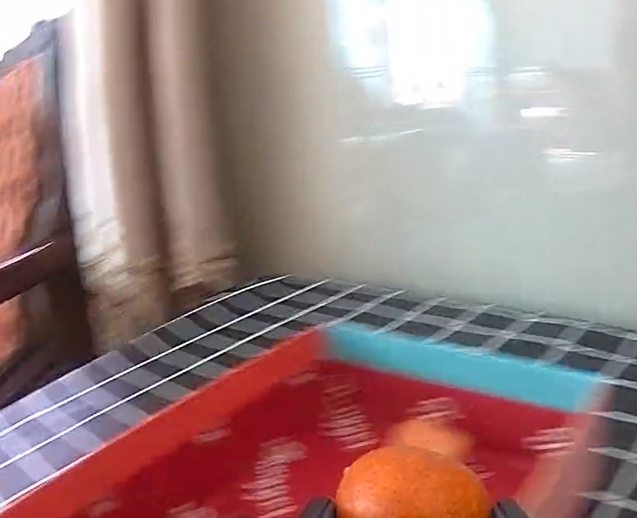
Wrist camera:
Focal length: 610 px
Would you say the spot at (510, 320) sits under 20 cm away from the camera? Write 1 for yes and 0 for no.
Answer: 0
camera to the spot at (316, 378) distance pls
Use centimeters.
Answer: 34.6 cm
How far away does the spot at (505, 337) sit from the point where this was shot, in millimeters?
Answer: 437 mm
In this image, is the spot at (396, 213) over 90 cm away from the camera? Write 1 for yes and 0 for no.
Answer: 0
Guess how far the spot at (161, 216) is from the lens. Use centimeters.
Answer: 66.8 cm
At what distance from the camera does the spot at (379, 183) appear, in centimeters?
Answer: 59.1 cm
